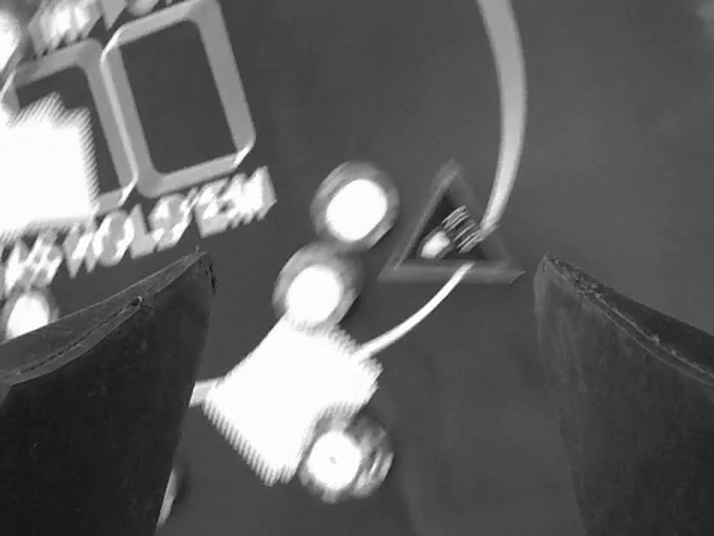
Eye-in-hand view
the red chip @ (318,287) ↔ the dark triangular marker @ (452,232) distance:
8 centimetres.
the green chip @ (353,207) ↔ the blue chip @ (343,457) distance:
14 centimetres.
